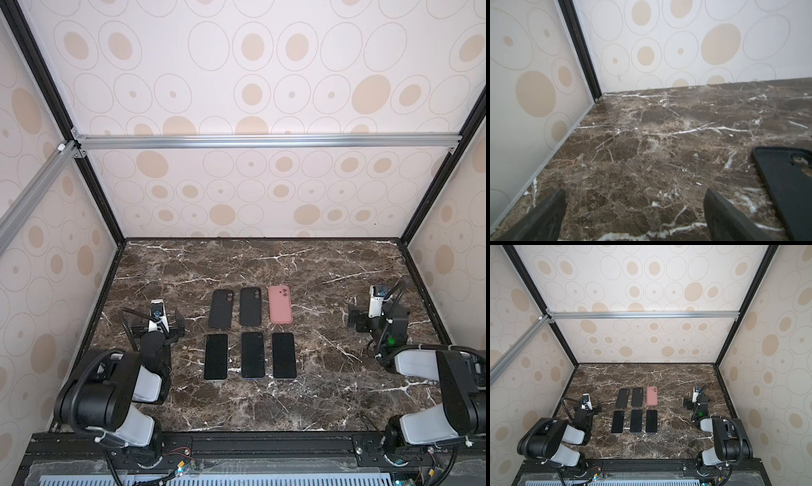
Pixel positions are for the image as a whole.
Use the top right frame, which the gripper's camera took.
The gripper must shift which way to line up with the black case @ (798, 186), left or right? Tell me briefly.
In the photo, the black case @ (798, 186) is found to the right of the gripper.
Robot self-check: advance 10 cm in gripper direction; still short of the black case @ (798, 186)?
No.
